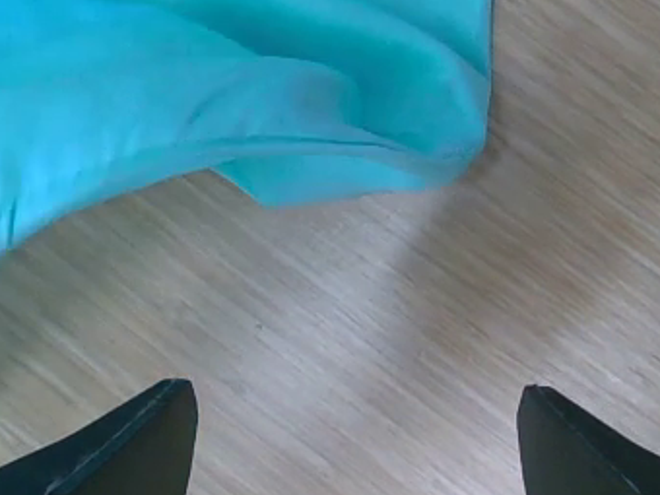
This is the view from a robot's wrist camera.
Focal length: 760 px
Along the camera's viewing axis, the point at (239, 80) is 8.3 inches out.
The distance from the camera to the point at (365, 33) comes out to 9.4 inches.
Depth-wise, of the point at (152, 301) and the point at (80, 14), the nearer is the point at (80, 14).
